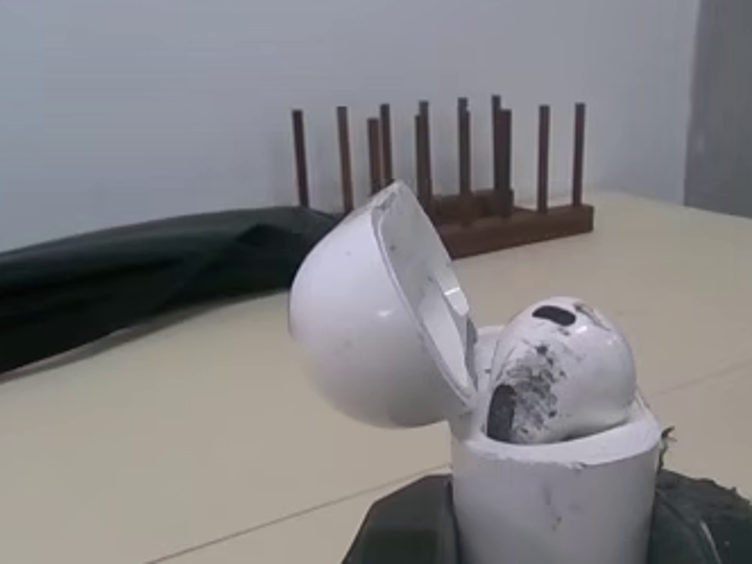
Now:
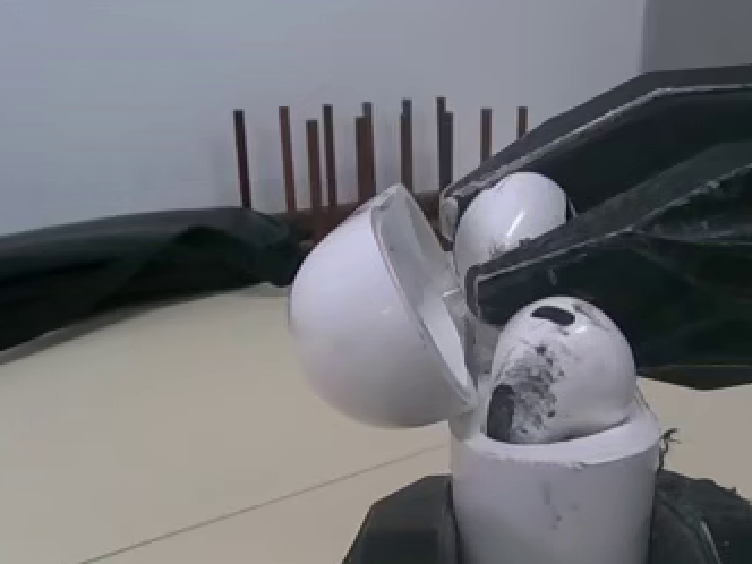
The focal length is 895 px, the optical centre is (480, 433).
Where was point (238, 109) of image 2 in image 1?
[297, 109]
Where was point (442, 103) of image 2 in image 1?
[497, 100]
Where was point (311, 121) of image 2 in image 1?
[372, 119]
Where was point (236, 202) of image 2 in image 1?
[294, 202]
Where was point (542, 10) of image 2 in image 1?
[602, 4]
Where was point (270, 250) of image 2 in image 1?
hidden
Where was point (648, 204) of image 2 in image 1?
moved
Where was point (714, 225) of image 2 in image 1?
moved
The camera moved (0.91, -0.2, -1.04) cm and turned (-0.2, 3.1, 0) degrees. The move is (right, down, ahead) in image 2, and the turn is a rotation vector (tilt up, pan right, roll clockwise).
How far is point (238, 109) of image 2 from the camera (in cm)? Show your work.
Match in image 1: (297, 109)
Lens distortion: small
With the camera's turn undone = (297, 109) rotated by (0.2, -3.1, 0) degrees = (246, 101)
Disparity in x = 246 - 238 = 8 px, too small to triangulate
Estimated depth ~ 64.8 cm
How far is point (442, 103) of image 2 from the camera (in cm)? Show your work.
Match in image 1: (497, 100)
Lens distortion: small
With the camera's turn undone = (497, 100) rotated by (0.2, -3.1, 0) degrees = (449, 96)
Disparity in x = 449 - 442 = 7 px, too small to triangulate
Estimated depth ~ 72.8 cm
